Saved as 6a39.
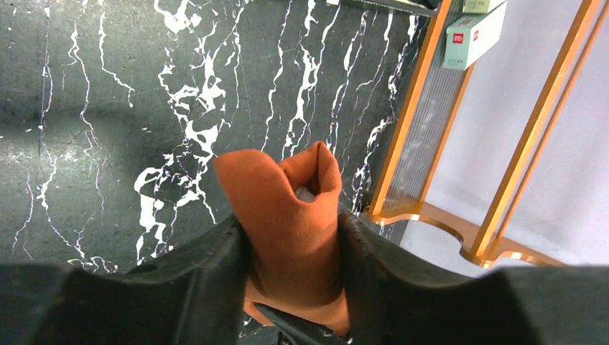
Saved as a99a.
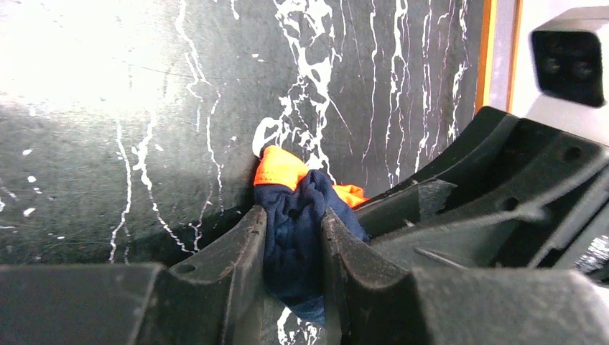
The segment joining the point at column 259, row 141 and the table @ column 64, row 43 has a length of 8.0cm.
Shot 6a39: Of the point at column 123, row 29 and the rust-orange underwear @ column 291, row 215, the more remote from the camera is the point at column 123, row 29.
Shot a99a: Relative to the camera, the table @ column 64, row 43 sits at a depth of 8.9cm.
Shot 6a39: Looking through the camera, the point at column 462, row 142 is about 55.3cm away.
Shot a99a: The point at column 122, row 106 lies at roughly 10.2cm from the camera.
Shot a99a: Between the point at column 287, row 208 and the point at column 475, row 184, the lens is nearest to the point at column 287, row 208.
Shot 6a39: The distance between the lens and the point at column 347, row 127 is 36.8cm.
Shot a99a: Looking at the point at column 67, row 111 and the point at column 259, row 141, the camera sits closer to the point at column 67, row 111.
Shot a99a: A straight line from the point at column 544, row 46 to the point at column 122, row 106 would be 21.0cm long.
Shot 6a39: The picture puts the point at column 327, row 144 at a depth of 35.2cm.
